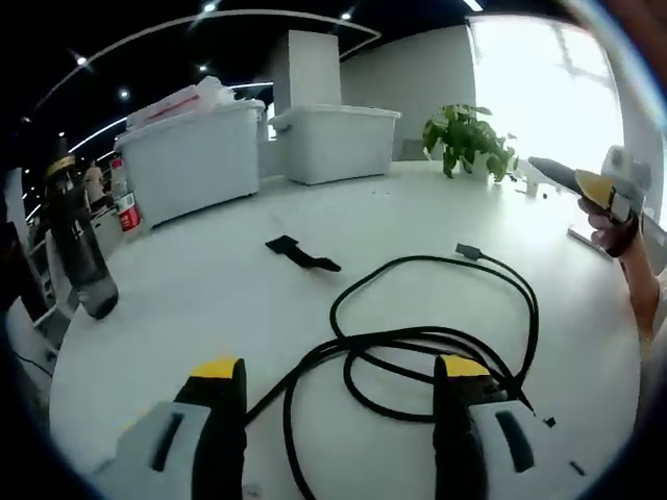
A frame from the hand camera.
distance camera to the table at 210,282: 225 millimeters.
range the Velcro strap at 300,252 to the table at 210,282: 119 millimeters.
the Velcro strap at 300,252 distance from viewpoint: 270 millimeters.
the spot at pixel 376,340 distance to camera: 146 millimeters.
camera-to-spot at pixel 411,152 distance: 2779 millimeters.
excess range of the spot at pixel 326,376 relative to the spot at pixel 356,421: 29 millimeters.
lens-to-spot at pixel 278,83 distance: 2321 millimeters.
farther item, the spot at pixel 398,138 vs the spot at pixel 263,84: The spot at pixel 263,84.
